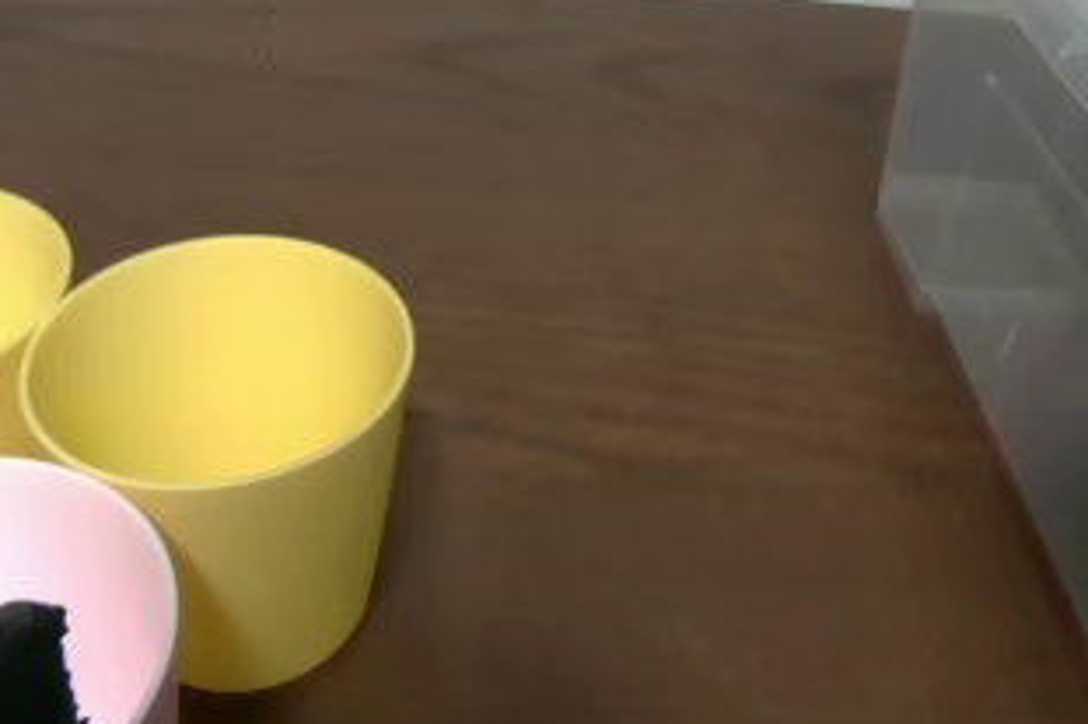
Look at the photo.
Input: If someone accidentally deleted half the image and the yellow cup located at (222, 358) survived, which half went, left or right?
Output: right
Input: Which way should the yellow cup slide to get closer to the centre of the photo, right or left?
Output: right
